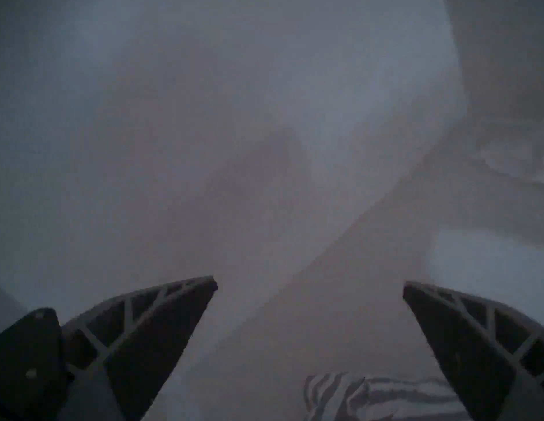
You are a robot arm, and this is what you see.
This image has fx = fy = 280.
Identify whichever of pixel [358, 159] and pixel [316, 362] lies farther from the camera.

pixel [358, 159]

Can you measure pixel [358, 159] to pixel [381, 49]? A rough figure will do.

~9 in

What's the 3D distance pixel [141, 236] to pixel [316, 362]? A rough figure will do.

~13 in

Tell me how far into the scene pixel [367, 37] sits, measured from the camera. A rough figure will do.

~19 in

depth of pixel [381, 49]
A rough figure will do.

~20 in

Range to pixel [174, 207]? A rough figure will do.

~17 in

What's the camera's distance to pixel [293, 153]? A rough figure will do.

~19 in

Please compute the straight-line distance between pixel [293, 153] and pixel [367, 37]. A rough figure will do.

~11 in

